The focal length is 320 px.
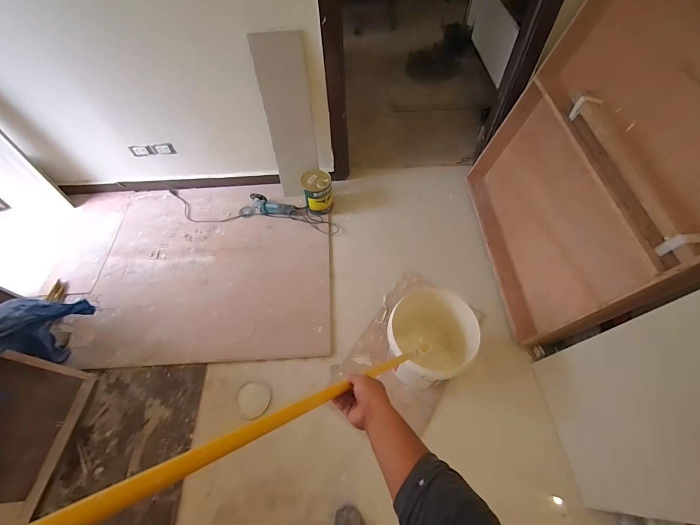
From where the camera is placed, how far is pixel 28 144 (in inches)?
63.62

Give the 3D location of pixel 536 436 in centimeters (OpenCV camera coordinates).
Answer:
(73.0, 68.2, 124.2)

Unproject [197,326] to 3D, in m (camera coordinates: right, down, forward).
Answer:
(-0.708, 0.298, 1.477)

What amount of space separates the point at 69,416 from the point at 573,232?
2.042m

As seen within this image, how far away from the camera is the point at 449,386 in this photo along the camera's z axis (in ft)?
4.863

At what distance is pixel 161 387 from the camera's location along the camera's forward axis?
1.333 meters

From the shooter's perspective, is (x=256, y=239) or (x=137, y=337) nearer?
(x=137, y=337)

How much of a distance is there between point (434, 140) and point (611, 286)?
4.562ft

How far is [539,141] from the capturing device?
1.498 m

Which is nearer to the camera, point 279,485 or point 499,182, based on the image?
point 279,485

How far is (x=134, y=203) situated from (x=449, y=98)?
2265mm

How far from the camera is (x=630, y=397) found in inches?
39.47

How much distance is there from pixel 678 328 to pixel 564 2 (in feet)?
4.260

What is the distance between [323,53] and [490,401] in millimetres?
1660

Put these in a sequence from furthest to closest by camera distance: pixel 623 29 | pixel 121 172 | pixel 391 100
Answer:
pixel 391 100, pixel 121 172, pixel 623 29

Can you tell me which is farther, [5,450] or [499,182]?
[499,182]

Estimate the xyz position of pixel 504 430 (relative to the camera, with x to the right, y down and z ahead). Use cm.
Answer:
(64.8, 70.2, 133.1)

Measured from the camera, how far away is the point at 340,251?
166.8cm

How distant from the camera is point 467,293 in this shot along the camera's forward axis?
148.1 centimetres

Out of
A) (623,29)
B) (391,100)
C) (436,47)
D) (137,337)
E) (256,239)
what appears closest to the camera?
(623,29)

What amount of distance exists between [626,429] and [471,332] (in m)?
0.553

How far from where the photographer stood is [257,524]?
108.8 cm

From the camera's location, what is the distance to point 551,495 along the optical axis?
3.863 ft
